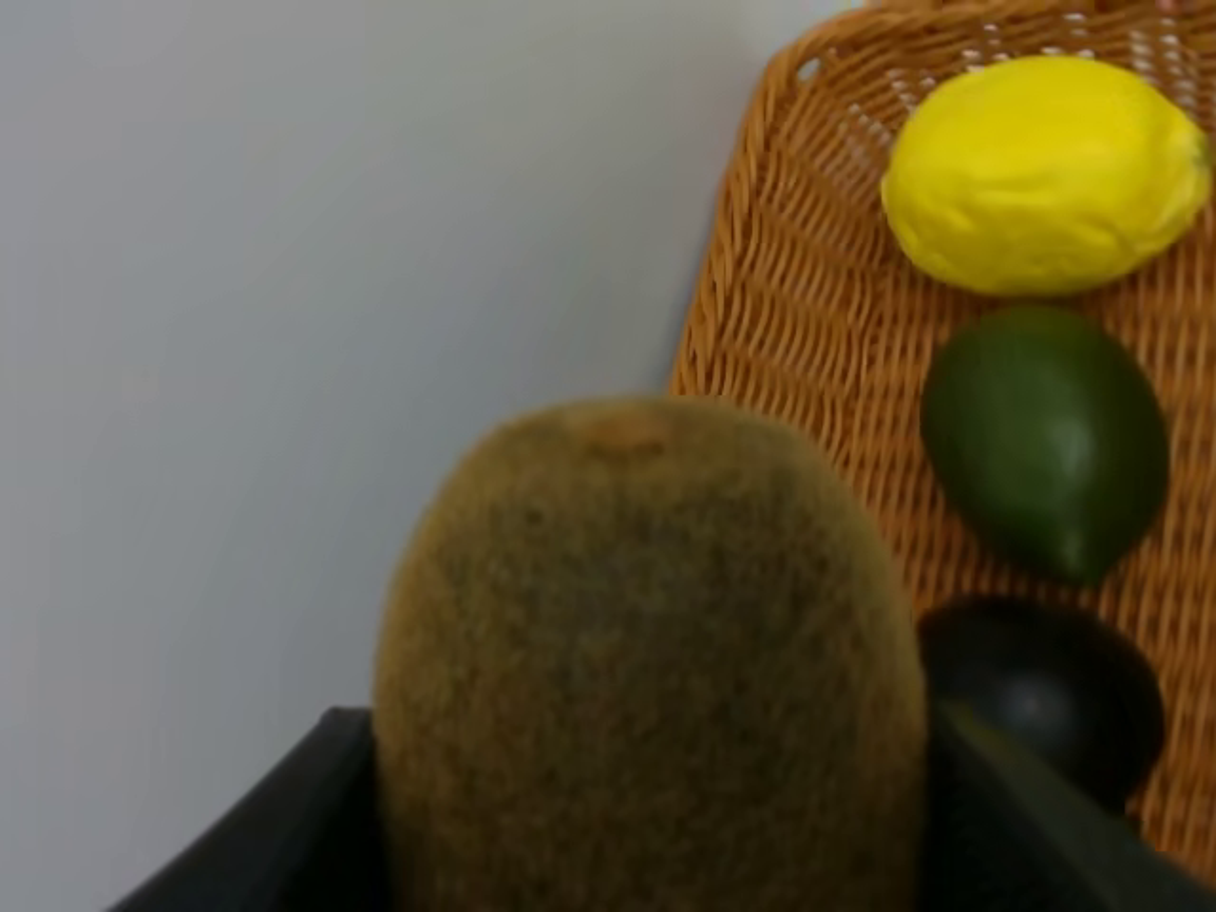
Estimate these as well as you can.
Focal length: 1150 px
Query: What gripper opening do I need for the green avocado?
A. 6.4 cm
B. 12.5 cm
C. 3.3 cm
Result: A. 6.4 cm
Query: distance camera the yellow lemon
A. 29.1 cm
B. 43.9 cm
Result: A. 29.1 cm
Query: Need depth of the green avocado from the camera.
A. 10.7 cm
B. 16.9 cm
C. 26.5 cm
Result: C. 26.5 cm
